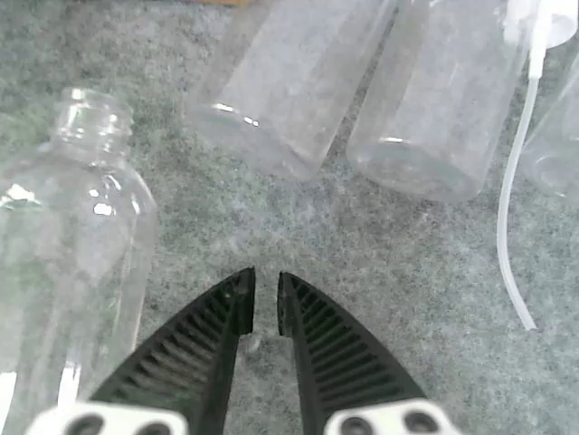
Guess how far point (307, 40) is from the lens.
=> 14.7 centimeters.
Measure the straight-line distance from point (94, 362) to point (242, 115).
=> 9.4 centimeters.
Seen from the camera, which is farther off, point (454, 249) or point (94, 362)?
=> Point (454, 249).
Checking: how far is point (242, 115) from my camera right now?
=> 14.2 centimeters.
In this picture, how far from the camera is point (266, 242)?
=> 14.1 centimeters.
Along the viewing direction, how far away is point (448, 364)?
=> 14.9 centimeters.
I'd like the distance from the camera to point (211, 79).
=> 14.2 centimeters.
